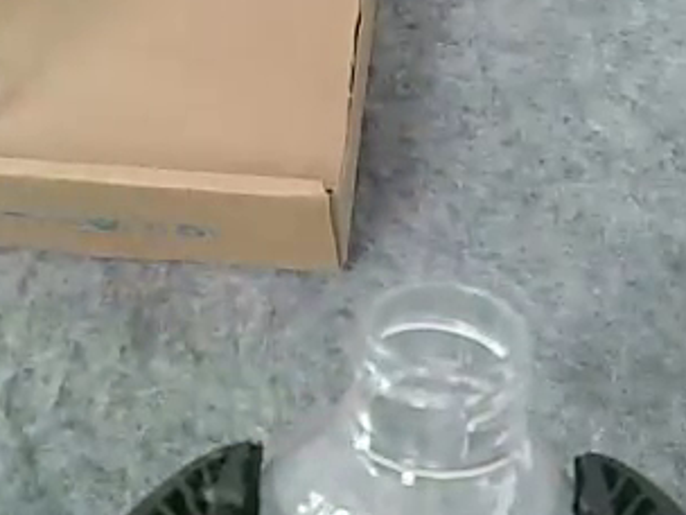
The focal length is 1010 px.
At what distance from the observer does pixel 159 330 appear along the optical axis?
0.299 metres

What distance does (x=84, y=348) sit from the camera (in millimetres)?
299

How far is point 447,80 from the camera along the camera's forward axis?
323mm

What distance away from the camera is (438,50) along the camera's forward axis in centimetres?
32.7

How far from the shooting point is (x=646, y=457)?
272mm

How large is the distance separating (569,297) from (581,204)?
0.099 ft

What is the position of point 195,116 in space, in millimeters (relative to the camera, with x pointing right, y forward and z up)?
(-45, 322, 43)

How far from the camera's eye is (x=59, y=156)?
320mm

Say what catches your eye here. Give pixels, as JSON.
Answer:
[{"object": "uncapped clear bottle", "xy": [432, 382]}]

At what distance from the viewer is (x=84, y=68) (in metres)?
0.332

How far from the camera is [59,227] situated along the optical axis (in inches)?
11.27

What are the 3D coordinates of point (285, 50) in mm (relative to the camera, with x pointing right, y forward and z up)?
(-18, 329, 65)

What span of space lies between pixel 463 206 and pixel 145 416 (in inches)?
4.33

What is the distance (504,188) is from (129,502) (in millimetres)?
140

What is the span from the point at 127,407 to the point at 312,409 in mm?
51
